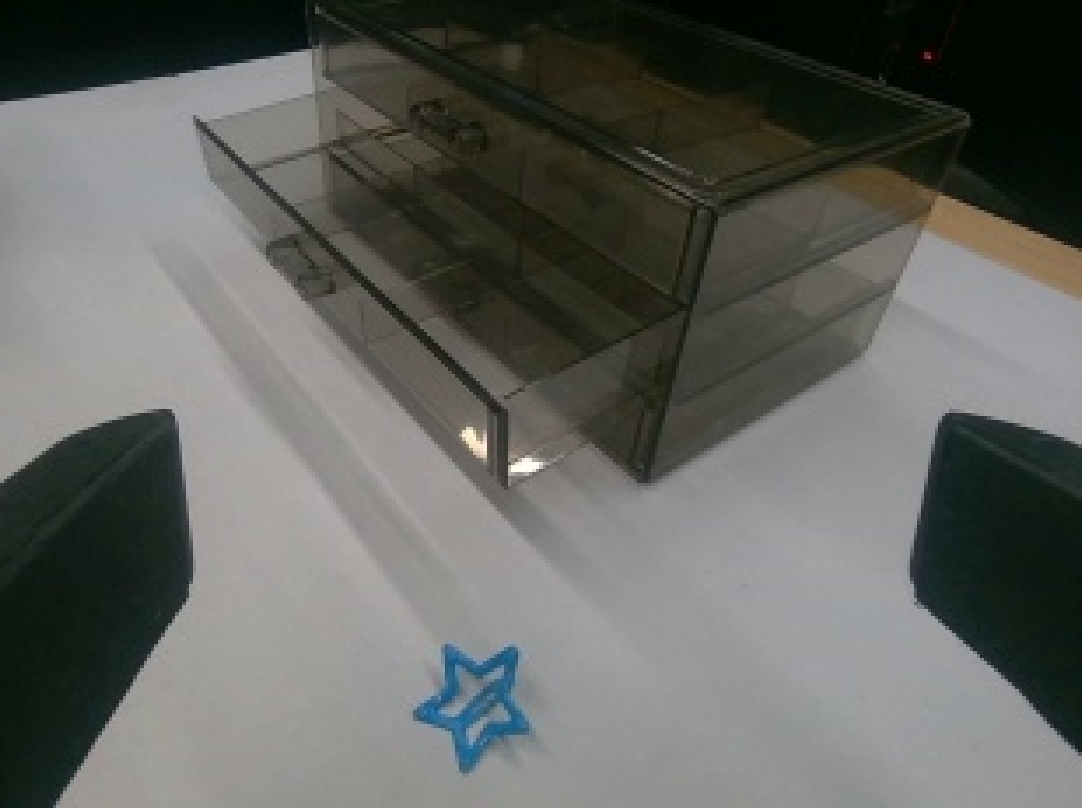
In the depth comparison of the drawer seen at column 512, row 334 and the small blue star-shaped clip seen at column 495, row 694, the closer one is the small blue star-shaped clip.
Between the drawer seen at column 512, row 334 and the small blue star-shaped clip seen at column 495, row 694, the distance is 5 in.
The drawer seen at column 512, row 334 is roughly 3 in across.
